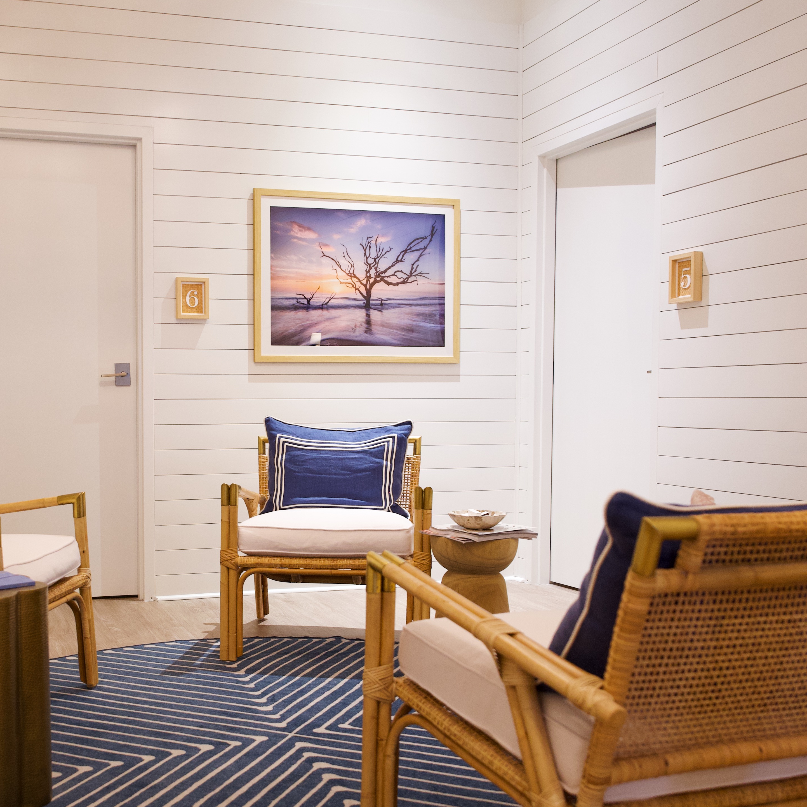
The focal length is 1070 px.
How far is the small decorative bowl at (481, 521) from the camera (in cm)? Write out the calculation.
Endpoints: (449, 515), (501, 520)
Real size ≈ 17.7 cm
Apparent size = √((501 − 449)² + (520 − 515)²) = 52 px
Distance = focal length × real size ÷ apparent size = 1070 × 17.7 ÷ 52 = 364.2 cm
